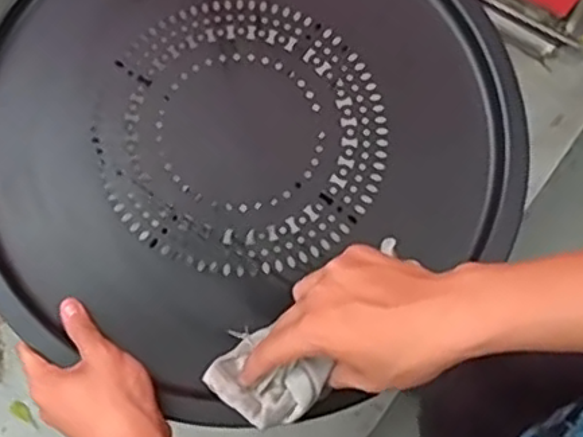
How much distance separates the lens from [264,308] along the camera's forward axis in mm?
568

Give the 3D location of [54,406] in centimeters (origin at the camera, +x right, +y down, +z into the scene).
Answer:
(-16.1, 12.8, 50.4)

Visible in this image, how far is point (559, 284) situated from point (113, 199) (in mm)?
331

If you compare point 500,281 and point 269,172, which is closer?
point 500,281

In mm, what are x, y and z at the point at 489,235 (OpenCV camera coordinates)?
(159, 14, 626)

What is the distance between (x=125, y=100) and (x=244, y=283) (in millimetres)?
181

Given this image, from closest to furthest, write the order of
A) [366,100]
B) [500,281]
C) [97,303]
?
[500,281] → [97,303] → [366,100]

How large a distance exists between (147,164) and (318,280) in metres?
0.19

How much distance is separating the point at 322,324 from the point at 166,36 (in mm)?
297

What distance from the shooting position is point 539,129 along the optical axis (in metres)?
1.22

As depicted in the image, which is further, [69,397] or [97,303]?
[97,303]

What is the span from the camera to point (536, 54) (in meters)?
1.22

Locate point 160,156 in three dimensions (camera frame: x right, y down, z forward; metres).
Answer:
(-0.104, -0.049, 0.590)

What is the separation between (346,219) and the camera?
596mm

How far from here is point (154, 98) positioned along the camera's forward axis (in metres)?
0.61

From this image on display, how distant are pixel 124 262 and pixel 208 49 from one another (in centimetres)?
19.3

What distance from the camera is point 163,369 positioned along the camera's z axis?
1.808 feet

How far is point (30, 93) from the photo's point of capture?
58.7cm

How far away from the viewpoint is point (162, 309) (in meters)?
0.57

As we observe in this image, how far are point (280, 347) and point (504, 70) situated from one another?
30.1 centimetres

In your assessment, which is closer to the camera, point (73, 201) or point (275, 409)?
point (275, 409)

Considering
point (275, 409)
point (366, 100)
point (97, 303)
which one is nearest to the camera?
point (275, 409)

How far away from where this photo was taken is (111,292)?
565 mm
